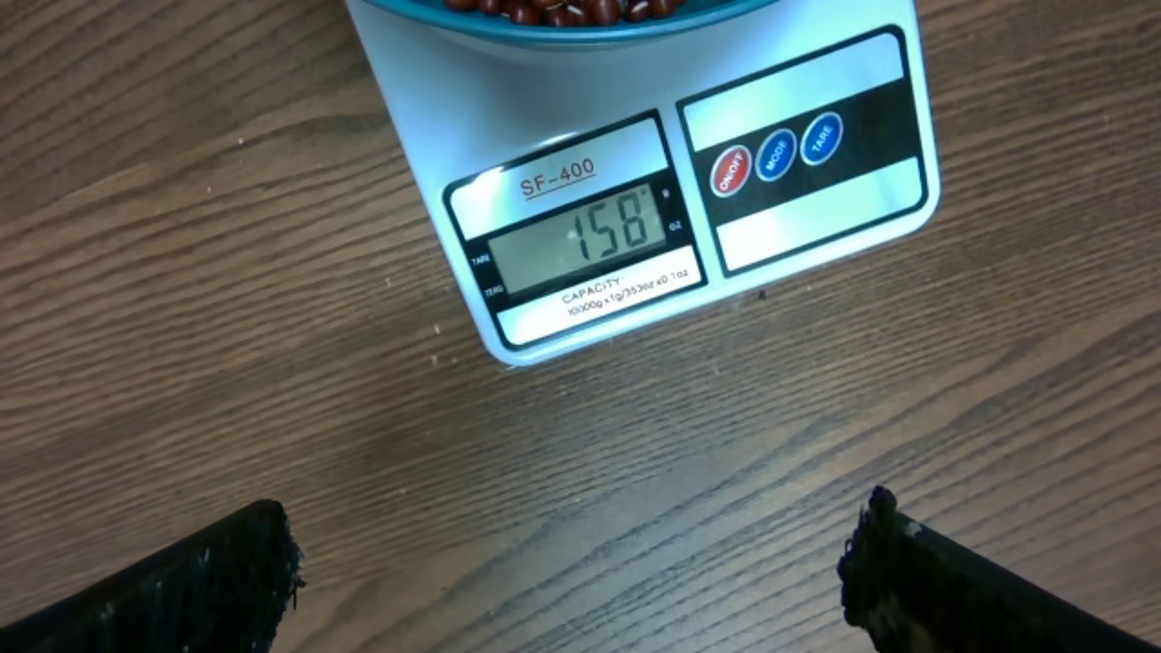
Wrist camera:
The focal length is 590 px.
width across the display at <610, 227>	1.8 cm
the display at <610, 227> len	5.2 cm
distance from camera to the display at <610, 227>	18.1 cm
